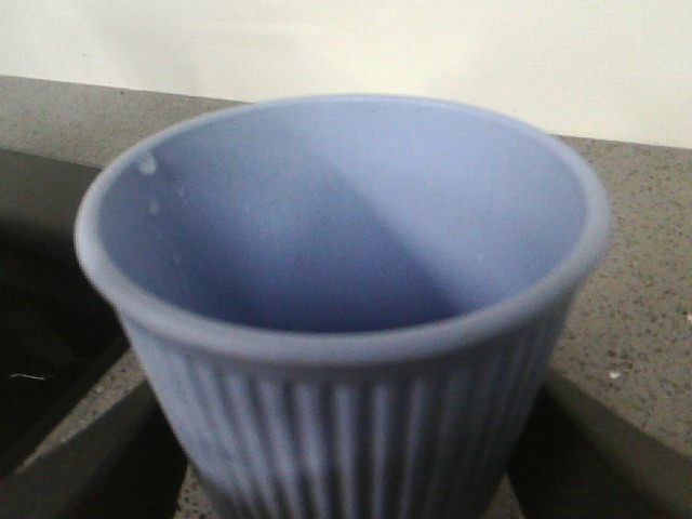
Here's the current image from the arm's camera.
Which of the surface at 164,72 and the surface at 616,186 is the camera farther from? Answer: the surface at 164,72
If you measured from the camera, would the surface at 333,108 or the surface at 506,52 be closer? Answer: the surface at 333,108
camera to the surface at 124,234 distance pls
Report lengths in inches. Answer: 3.3 in
